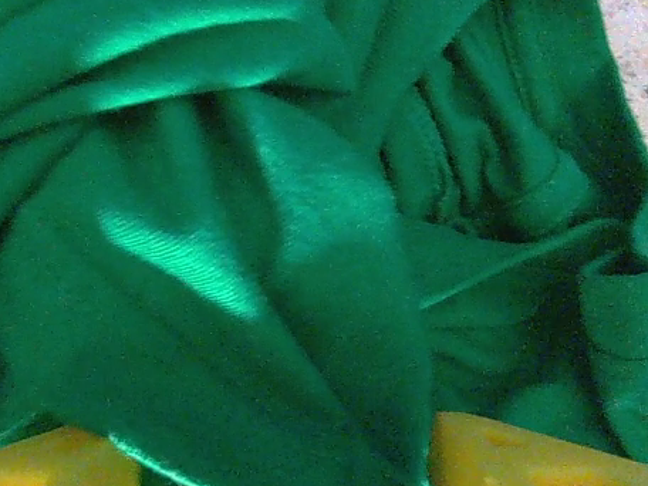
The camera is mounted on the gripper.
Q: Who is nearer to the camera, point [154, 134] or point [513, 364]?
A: point [154, 134]
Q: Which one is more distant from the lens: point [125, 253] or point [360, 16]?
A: point [360, 16]
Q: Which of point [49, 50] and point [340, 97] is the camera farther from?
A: point [340, 97]
